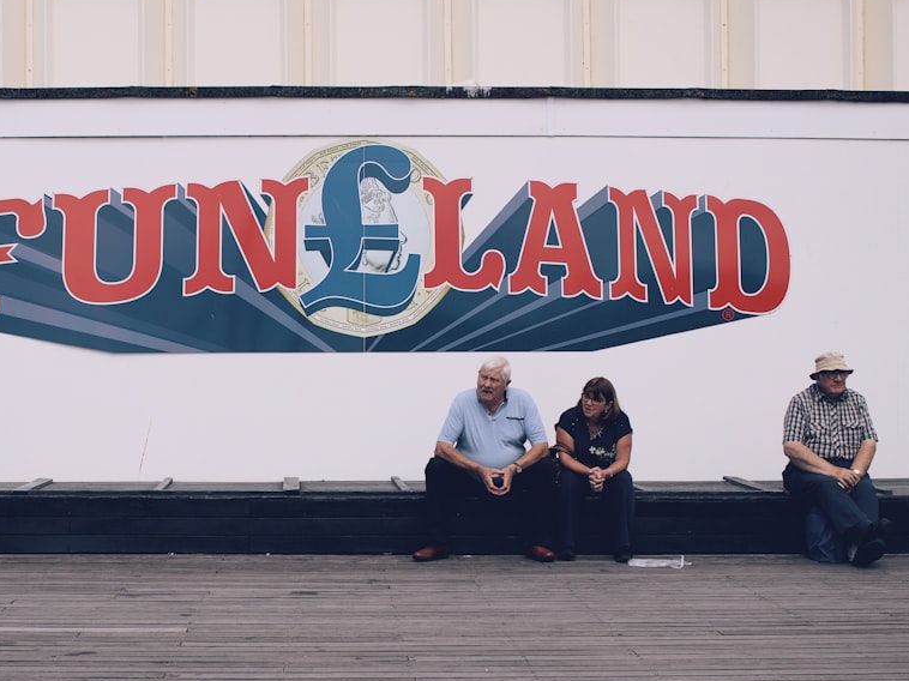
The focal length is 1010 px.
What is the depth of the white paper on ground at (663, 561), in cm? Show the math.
Endpoints: (627, 563), (691, 563)
Actual size ≈ 38.7 cm
Size in pixels = 691 - 627 = 64 px
Distance from the camera = focal length × actual size / size in pixels = 1010 × 38.7 / 64 = 610.7 cm
